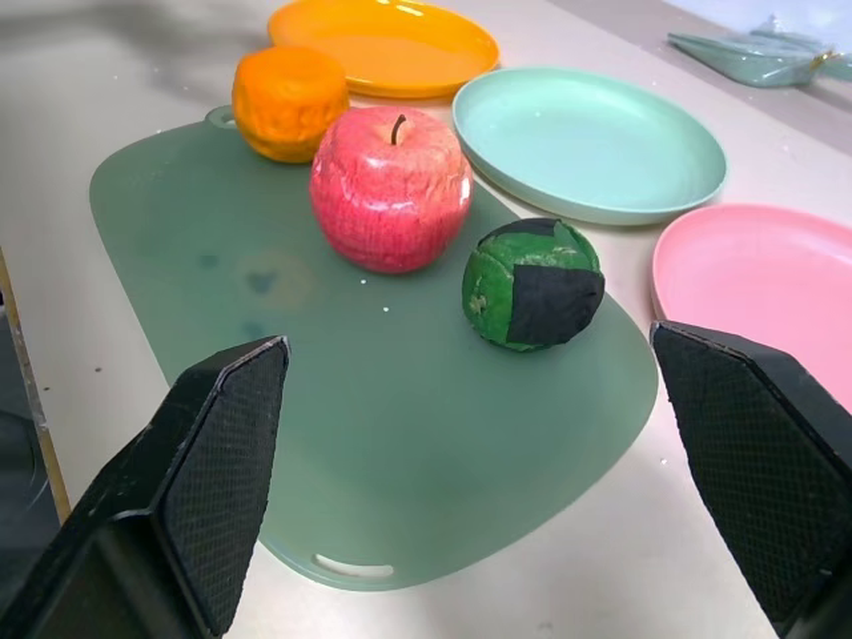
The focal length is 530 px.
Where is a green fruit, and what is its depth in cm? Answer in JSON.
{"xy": [533, 282], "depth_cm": 21.3}
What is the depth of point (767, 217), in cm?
32.8
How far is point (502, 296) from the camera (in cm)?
21.7
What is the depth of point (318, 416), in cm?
21.4
